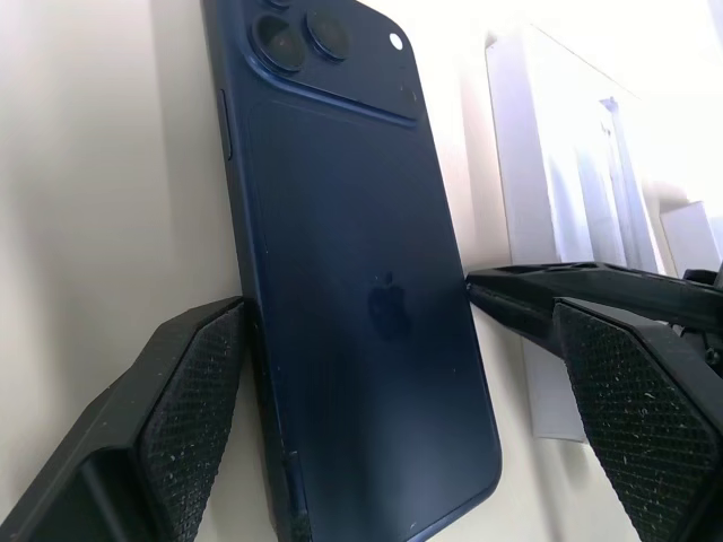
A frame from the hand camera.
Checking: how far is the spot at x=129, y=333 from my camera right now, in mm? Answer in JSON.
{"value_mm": 88}

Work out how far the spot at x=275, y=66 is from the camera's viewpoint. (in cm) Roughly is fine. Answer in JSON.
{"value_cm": 10}

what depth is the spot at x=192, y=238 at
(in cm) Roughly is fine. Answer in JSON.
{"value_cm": 10}

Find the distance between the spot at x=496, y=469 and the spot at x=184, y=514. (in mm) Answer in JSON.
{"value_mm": 96}

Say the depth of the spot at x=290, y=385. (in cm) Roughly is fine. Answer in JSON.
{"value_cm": 9}

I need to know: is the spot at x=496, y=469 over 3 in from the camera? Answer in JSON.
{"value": true}

